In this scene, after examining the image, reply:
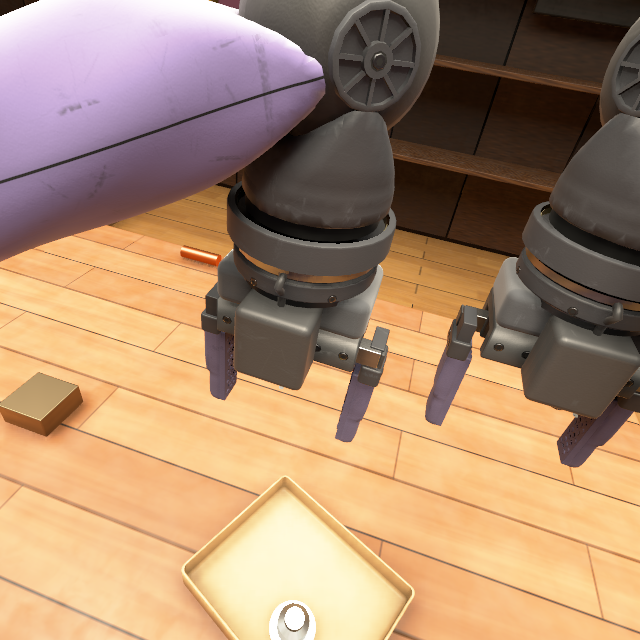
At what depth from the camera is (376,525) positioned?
1.771 ft

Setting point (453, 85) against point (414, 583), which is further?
point (453, 85)

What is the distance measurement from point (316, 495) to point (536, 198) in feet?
9.352

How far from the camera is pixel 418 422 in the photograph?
2.247 feet

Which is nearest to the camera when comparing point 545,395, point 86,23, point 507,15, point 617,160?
point 86,23

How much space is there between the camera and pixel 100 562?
466mm

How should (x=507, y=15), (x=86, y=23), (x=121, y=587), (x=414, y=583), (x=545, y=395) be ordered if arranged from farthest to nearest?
1. (x=507, y=15)
2. (x=414, y=583)
3. (x=121, y=587)
4. (x=545, y=395)
5. (x=86, y=23)

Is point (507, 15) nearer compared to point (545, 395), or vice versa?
point (545, 395)

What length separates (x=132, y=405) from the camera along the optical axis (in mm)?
639

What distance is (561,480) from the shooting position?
24.84 inches

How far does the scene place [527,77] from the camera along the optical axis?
84.04 inches

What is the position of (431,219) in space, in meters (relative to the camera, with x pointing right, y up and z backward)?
(0.808, 0.729, -3.074)

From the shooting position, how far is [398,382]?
753 mm

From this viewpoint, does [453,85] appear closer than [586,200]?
No

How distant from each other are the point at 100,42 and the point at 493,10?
294.7 centimetres

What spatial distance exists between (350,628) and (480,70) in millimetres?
2487

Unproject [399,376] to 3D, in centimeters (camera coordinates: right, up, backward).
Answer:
(14.3, -10.2, -76.5)

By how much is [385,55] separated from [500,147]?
2.995 m

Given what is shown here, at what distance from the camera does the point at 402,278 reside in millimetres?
2656

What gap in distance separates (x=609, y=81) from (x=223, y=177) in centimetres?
13.7

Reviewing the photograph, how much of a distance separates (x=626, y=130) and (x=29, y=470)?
66.7 centimetres

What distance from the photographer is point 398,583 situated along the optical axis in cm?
47.0

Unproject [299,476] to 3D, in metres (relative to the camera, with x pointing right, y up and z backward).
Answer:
(-0.028, -0.214, -0.581)
